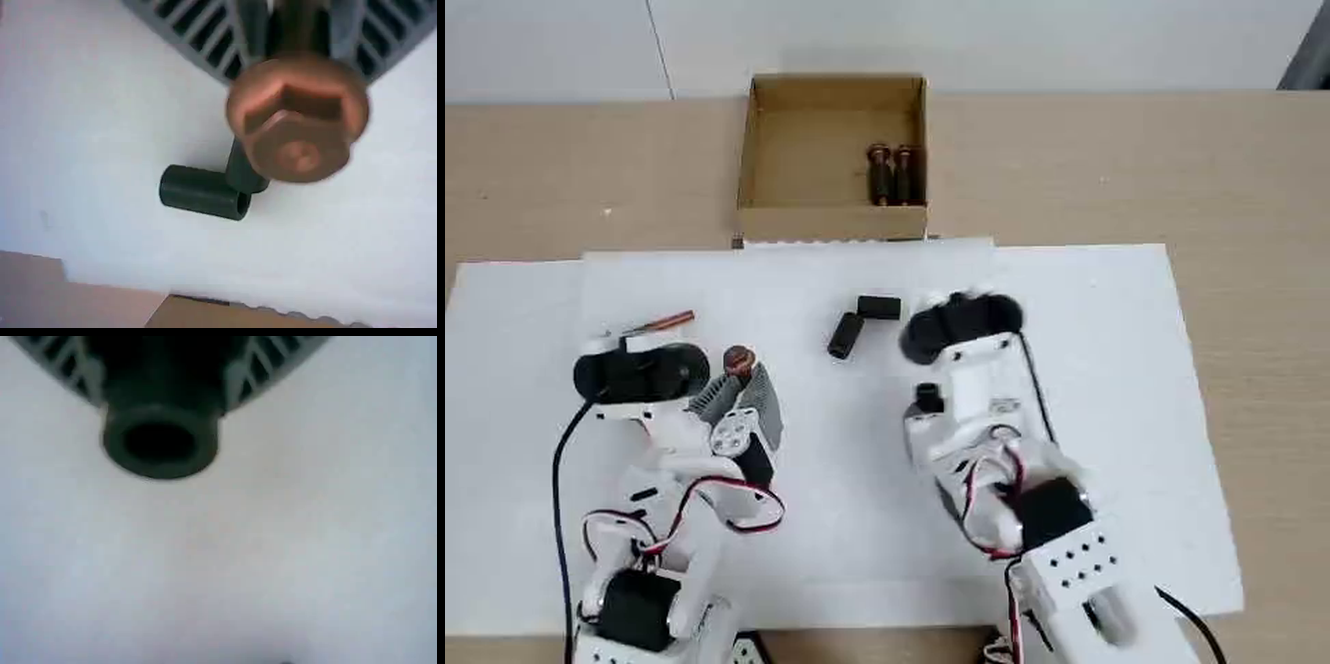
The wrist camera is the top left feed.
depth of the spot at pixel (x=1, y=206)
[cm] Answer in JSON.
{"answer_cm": 19.7}
